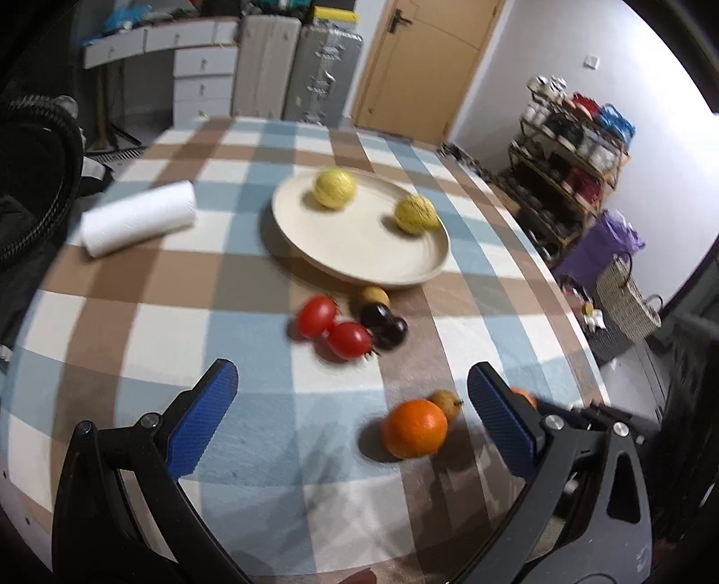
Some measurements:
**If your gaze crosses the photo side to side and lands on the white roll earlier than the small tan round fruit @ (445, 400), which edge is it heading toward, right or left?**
right

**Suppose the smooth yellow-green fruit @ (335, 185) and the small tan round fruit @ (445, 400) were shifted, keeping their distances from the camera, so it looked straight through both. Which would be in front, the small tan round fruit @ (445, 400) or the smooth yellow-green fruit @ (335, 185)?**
the small tan round fruit

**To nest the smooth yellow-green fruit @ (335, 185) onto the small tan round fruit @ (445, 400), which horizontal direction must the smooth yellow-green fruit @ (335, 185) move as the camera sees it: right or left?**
right

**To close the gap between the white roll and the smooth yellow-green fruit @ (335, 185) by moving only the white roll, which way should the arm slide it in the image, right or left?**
right

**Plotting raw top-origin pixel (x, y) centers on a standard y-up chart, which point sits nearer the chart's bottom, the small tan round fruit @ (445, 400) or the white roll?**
the white roll

